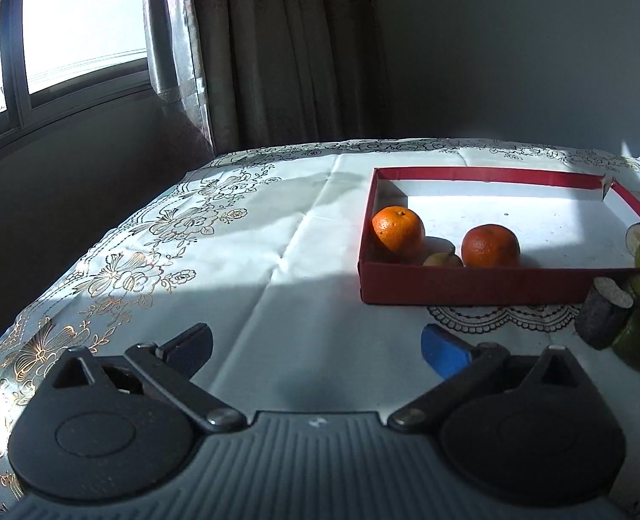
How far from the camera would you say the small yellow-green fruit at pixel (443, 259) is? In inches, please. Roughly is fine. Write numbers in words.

eight inches

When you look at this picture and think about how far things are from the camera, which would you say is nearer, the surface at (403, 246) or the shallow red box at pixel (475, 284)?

the shallow red box at pixel (475, 284)

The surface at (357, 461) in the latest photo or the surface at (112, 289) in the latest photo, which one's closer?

the surface at (357, 461) in the latest photo

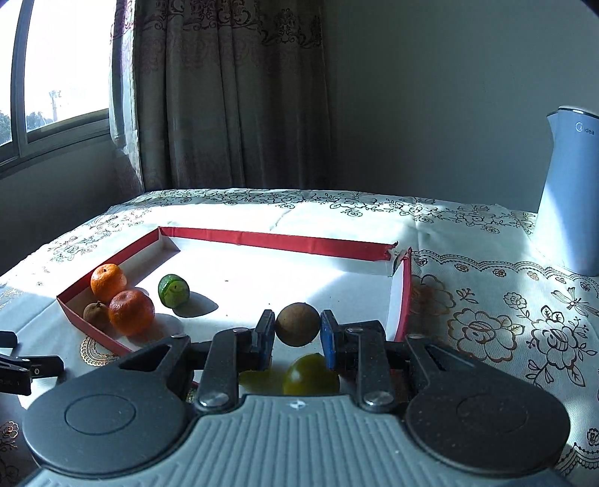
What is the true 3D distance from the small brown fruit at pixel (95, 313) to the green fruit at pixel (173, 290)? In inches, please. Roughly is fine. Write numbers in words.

three inches

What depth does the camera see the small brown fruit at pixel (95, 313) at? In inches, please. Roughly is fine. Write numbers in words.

eight inches

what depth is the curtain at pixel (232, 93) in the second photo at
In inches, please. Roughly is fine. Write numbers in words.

thirty-two inches

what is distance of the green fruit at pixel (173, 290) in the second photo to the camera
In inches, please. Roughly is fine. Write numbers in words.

nine inches

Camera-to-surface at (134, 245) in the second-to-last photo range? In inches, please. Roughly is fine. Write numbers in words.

thirteen inches

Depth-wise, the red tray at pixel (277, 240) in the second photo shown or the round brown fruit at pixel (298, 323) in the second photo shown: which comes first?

the round brown fruit

